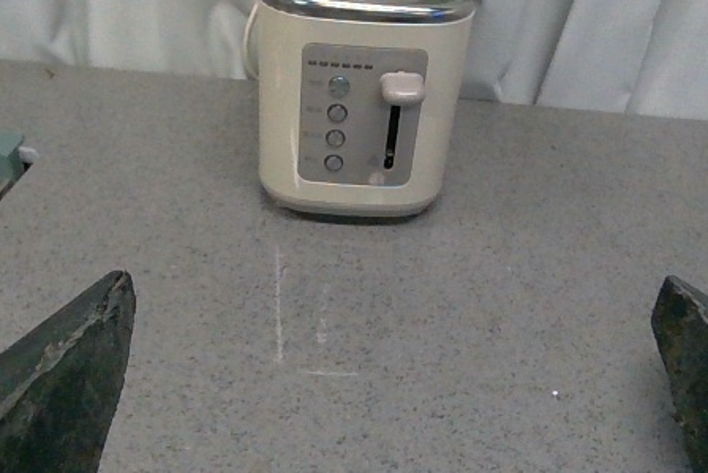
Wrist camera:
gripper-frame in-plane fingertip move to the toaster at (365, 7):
1.5cm right, then 4.2cm down
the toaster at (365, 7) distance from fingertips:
33.5cm
